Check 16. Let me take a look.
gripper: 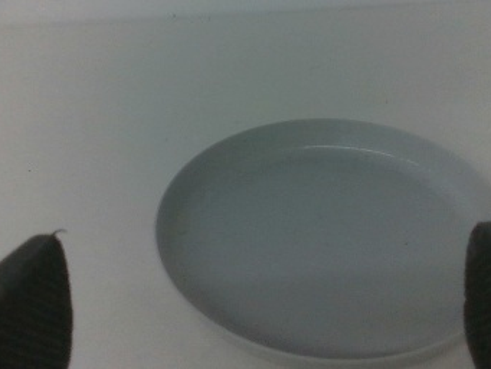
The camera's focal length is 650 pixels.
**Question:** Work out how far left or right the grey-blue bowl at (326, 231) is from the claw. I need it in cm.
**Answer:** 4.1 cm to the right.

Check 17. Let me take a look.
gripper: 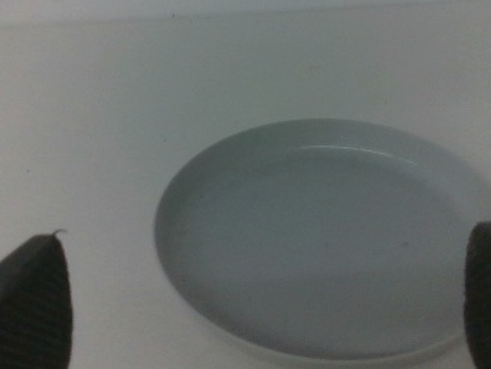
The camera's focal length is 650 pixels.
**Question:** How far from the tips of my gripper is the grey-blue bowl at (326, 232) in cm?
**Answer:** Distance is 24.7 cm.

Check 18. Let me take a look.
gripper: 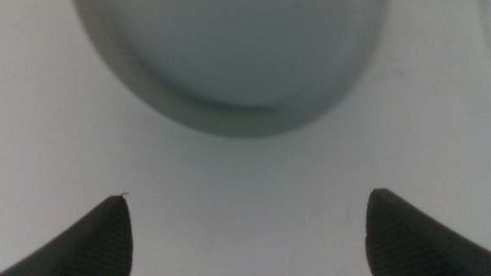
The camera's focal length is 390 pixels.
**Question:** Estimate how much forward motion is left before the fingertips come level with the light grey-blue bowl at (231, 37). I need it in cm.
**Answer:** Approx. 14.2 cm.

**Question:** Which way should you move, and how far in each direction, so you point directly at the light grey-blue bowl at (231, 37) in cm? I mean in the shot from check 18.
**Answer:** 0.6 cm to the left and 3.5 cm up should do it.

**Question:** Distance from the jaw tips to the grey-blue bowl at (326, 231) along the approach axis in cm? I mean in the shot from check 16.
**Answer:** 21.3 cm ahead.

